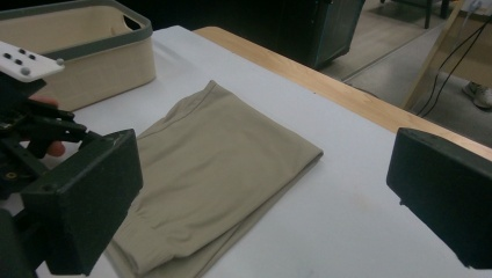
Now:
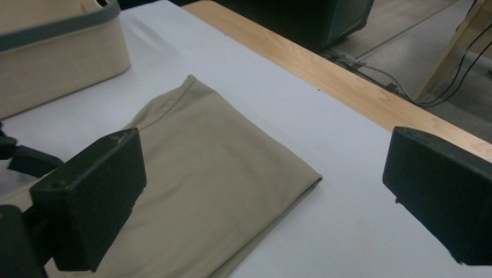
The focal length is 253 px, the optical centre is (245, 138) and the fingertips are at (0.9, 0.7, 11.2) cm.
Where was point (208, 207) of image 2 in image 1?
[234, 176]
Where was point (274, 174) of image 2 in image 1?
[286, 150]
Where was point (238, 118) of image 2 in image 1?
[253, 112]
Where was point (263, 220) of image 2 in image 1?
[280, 182]
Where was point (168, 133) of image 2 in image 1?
[197, 124]
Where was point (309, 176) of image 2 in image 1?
[313, 150]
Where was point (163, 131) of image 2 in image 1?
[192, 122]
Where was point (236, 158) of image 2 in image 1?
[253, 140]
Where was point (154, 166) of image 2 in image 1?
[188, 148]
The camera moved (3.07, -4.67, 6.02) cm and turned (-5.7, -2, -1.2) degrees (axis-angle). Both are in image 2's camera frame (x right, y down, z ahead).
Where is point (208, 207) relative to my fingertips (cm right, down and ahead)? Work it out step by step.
In image 1: (234, 176)
Lens distortion: small
Corrected for the turn = (234, 176) rotated by (5.7, 2, 1.2) degrees = (242, 150)
Disparity in y = 150 - 207 = -57 px
Pixels from centre = 150 - 138 = 12 px
Depth = (focal length * move down - pixels from centre * move ahead) / disparity = (253 * (-4.67) - 12 * 6.02) / (-57) = (-1181.51 - 72.24) / (-57) = -1253.75 / (-57) = 22.0 cm
Right of the camera = (x - centre x) * depth / focal length = (208 - 245) * 22.0 / 253 = -3.2 cm
Down from the camera = (y - centre y) * depth / focal length = (207 - 138) * 22.0 / 253 = 6.0 cm
Offset = (right, down, depth) - fingertips = (-3.2, 6.0, 22.0) - (0.9, 0.7, 11.2) = (-4.1, 5.3, 10.8) cm
Between the fingers? no
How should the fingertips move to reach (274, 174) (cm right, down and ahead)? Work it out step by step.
In image 1: (286, 150)
Lens distortion: small
Corrected for the turn = (286, 150) rotated by (5.7, 2, 1.2) degrees = (295, 126)
Disparity in y = 126 - 174 = -48 px
Pixels from centre = 126 - 138 = -12 px
Depth = (focal length * move down - pixels from centre * move ahead) / disparity = (253 * (-4.67) - (-12) * 6.02) / (-48) = (-1181.51 - (-72.24)) / (-48) = -1109.27 / (-48) = 23.1 cm
Right of the camera = (x - centre x) * depth / focal length = (274 - 245) * 23.1 / 253 = 2.6 cm
Down from the camera = (y - centre y) * depth / focal length = (174 - 138) * 23.1 / 253 = 3.3 cm
Offset = (right, down, depth) - fingertips = (2.6, 3.3, 23.1) - (0.9, 0.7, 11.2) = (1.7, 2.6, 11.9) cm
Between the fingers? no
